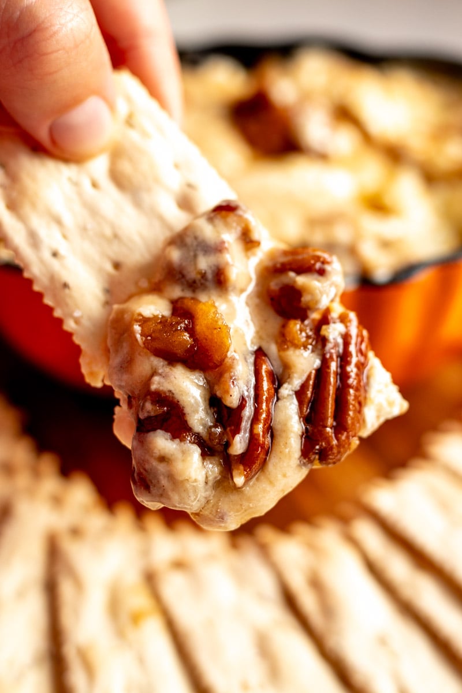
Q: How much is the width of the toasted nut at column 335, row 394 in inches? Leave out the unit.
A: 0.4
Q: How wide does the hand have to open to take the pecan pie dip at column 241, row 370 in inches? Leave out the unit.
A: 1.7
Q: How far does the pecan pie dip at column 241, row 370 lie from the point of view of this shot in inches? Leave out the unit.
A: 6.2
